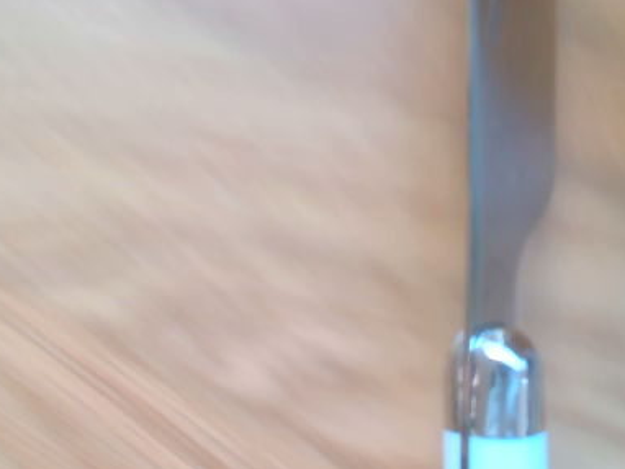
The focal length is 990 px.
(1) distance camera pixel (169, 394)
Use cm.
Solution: 16.2cm
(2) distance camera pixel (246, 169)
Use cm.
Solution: 15.7cm
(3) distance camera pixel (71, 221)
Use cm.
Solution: 15.8cm
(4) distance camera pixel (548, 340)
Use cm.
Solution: 15.8cm
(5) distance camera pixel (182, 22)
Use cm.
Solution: 15.4cm
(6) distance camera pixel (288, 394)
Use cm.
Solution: 16.1cm
